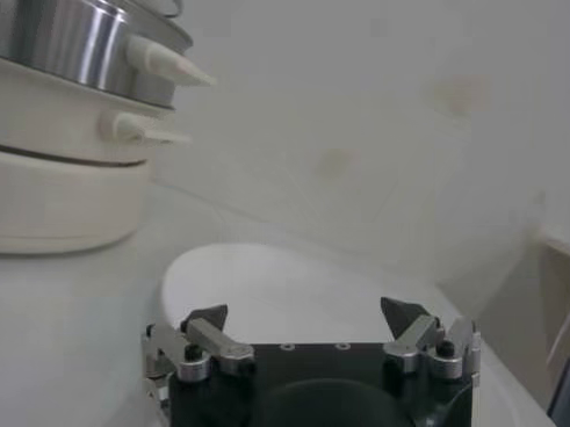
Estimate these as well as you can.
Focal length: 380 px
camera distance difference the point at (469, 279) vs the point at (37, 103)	429 millimetres
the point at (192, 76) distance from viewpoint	327 millimetres
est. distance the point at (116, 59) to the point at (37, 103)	67 millimetres
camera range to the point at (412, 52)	629 millimetres
